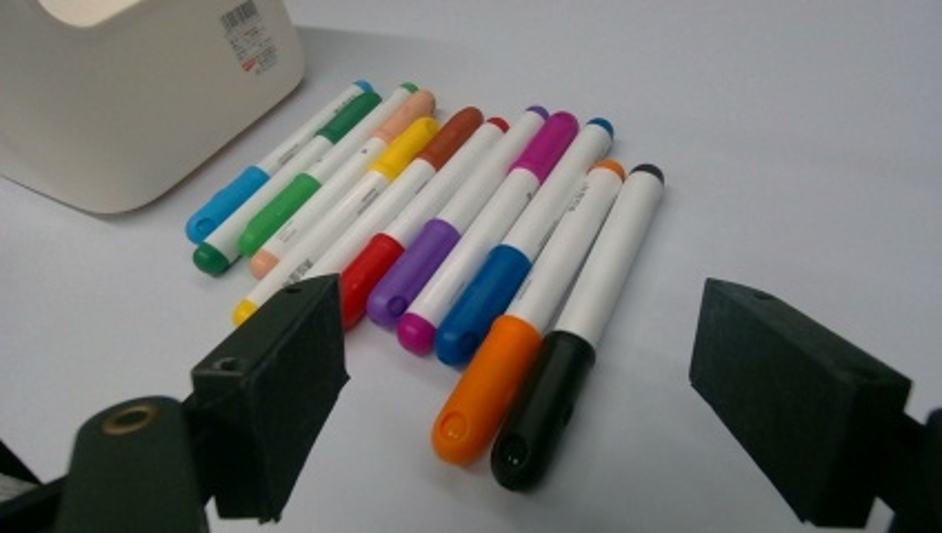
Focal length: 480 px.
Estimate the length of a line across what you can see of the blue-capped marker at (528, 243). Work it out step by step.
Physical size ≈ 1.4 cm
Endpoints: (510, 231), (539, 251)
Apparent size = √((539 − 510)² + (251 − 231)²) = 35 px
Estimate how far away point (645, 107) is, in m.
0.246
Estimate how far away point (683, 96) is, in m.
0.247
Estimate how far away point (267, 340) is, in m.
0.072
